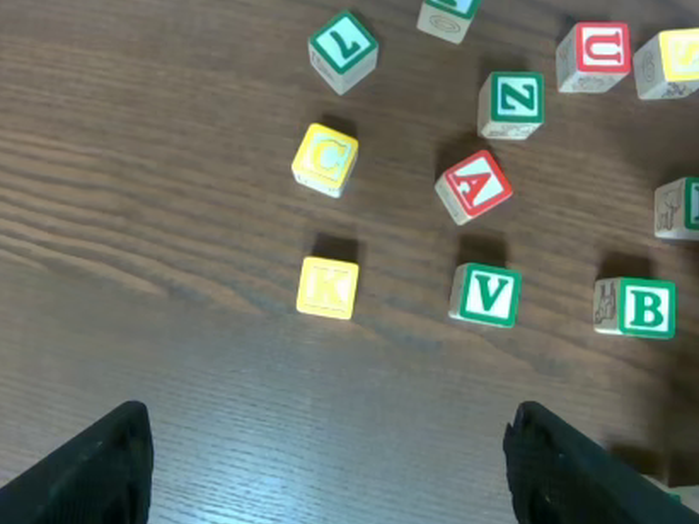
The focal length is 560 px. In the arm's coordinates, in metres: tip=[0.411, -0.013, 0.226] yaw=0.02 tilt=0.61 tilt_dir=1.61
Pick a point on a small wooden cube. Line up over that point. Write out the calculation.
Small wooden cube: pixel (674, 60)
Going straight down, the gripper lands at: (326, 357)
Offset right in the image ≈ 0.194 m
Offset up in the image ≈ 0.168 m
Image right, in the arm's axes = (cos(yaw), sin(yaw)) = (cos(0.02), sin(0.02)) = (1.000, 0.020)
Image up, in the arm's axes = (-sin(yaw), cos(yaw)) = (-0.020, 1.000)
Move = offset right · image right + offset up · image up = 0.194 · (1.000, 0.020) + 0.168 · (-0.020, 1.000) = (0.191, 0.172) m
Target = tip + move = (0.411, -0.013) + (0.191, 0.172) = (0.602, 0.159) m
Distance to move = √(0.191² + 0.172²) = 0.257 m
Lined up already (within 0.02 m)? 0.257 ≥ 0.02, so no
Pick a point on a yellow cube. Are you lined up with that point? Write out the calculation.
Yellow cube: pixel (326, 287)
Going straight down, the gripper lands at: (326, 357)
Offset right in the image ≈ 0.000 m
Offset up in the image ≈ 0.039 m
Image right, in the arm's axes = (cos(yaw), sin(yaw)) = (cos(0.02), sin(0.02)) = (1.000, 0.020)
Image up, in the arm's axes = (-sin(yaw), cos(yaw)) = (-0.020, 1.000)
Move = offset right · image right + offset up · image up = 0.000 · (1.000, 0.020) + 0.039 · (-0.020, 1.000) = (-0.001, 0.039) m
Target = tip + move = (0.411, -0.013) + (-0.001, 0.039) = (0.410, 0.026) m
Distance to move = √((-0.001)² + 0.039²) = 0.039 m
Lined up (within 0.02 m)? 0.039 ≥ 0.02, so no
